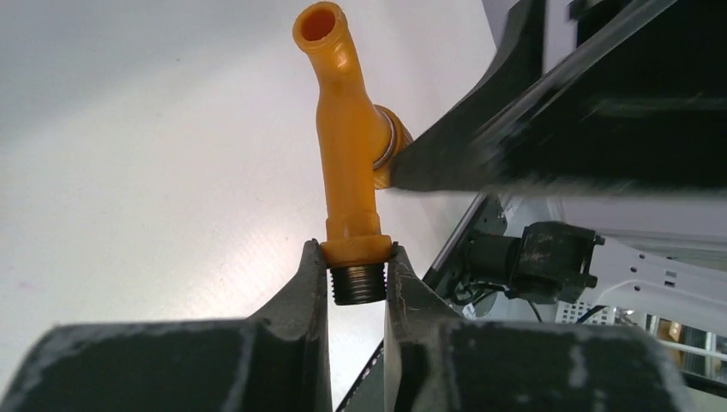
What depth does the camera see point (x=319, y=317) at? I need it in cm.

About 9.3 cm.

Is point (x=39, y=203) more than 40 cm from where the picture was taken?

No.

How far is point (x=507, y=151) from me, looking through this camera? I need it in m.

About 0.087 m.

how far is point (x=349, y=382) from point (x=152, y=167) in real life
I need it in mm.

About 263 mm.

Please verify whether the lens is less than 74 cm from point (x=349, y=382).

Yes.

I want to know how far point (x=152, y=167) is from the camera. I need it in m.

About 0.235 m.

